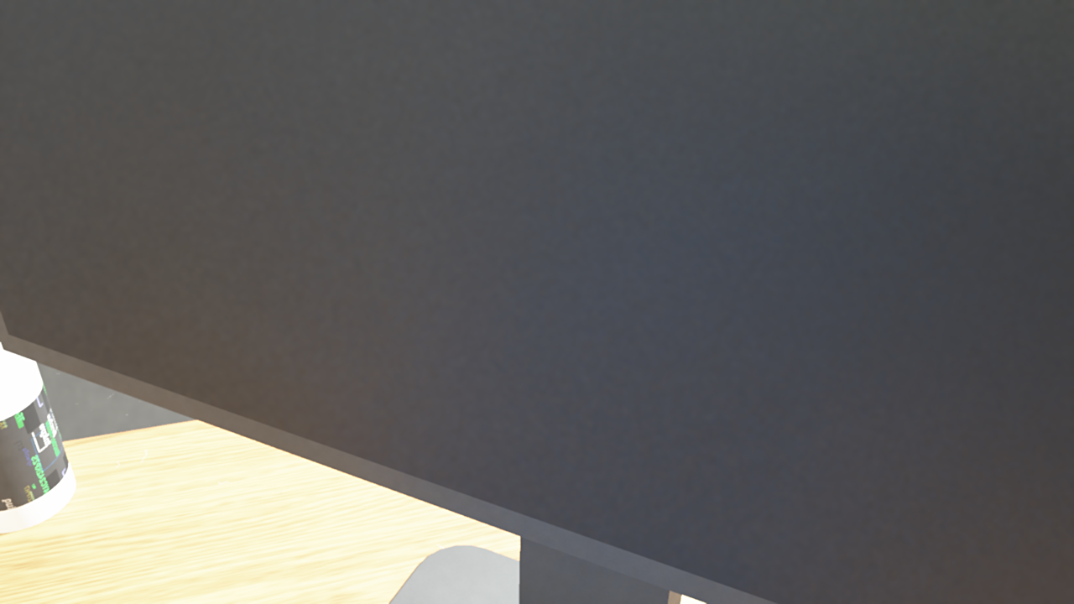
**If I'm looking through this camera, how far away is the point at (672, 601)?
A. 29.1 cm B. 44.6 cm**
A

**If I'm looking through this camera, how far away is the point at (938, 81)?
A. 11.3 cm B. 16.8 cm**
B

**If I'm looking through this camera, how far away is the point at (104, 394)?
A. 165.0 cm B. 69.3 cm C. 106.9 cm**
A

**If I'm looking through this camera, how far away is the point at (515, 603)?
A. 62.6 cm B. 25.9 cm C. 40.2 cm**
C

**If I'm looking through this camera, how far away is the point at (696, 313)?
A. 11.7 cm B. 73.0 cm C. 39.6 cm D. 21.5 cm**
D

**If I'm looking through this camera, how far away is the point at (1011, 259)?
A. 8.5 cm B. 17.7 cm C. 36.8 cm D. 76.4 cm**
B

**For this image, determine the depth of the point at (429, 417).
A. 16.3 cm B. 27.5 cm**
B

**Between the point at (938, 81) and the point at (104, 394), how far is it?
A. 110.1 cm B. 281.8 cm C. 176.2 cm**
C

